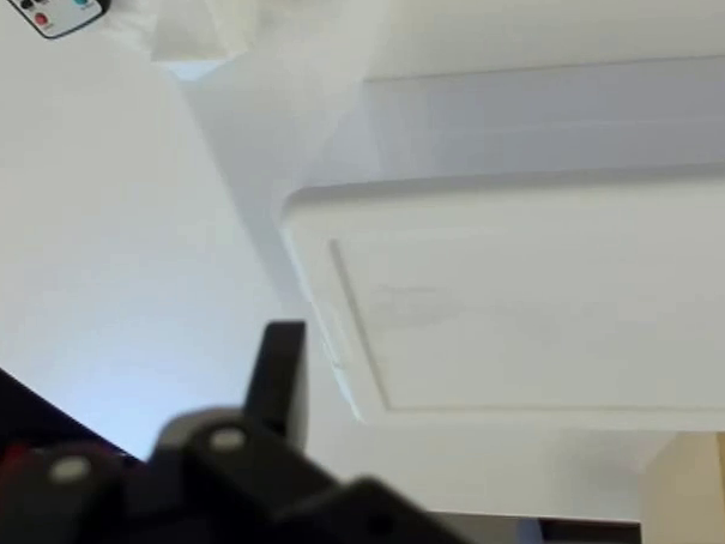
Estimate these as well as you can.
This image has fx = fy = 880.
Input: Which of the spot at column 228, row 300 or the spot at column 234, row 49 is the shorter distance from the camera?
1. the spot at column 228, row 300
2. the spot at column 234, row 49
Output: 2
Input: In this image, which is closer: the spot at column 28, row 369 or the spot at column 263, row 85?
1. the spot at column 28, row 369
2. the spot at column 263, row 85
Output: 2
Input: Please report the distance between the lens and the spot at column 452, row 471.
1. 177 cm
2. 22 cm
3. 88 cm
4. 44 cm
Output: 3
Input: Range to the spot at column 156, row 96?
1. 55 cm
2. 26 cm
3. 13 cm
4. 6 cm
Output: 1
